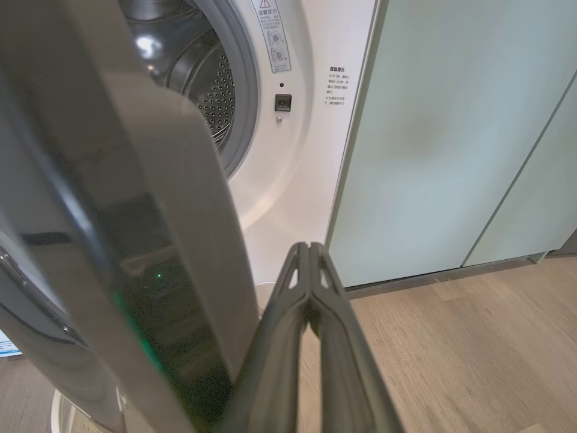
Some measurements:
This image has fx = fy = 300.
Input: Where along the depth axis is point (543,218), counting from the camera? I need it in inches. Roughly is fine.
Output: About 28 inches.
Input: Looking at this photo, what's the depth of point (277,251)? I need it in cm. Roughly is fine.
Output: Approximately 53 centimetres.
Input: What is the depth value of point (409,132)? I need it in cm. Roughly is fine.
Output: Roughly 44 centimetres from the viewpoint.
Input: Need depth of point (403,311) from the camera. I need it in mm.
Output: I'd say 735 millimetres.
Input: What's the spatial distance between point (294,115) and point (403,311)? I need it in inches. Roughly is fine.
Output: Around 23 inches, point to point.
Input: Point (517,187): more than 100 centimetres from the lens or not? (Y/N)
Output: N.
